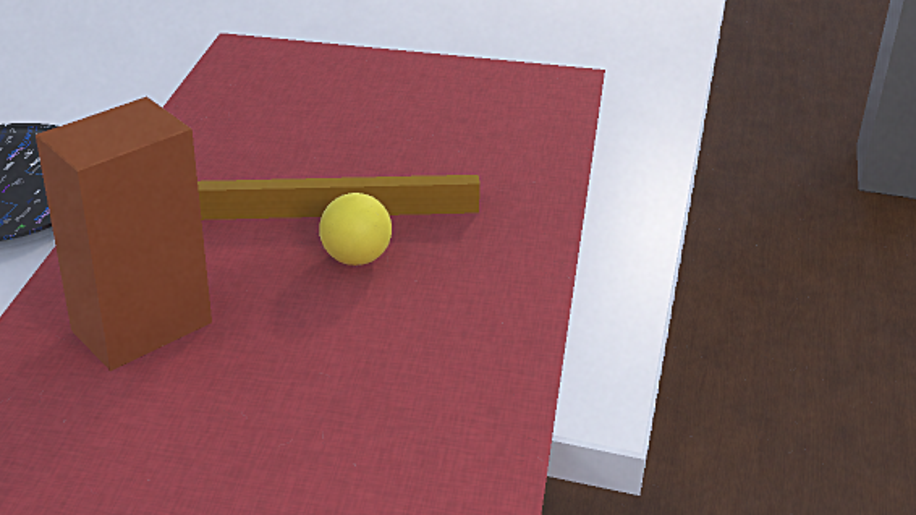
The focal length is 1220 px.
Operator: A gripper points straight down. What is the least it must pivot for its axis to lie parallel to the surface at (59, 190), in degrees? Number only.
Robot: 0
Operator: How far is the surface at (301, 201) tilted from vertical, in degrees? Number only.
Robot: 0
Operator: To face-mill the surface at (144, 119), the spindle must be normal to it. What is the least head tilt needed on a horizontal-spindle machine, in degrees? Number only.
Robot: 90
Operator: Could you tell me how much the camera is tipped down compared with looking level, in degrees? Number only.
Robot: 36
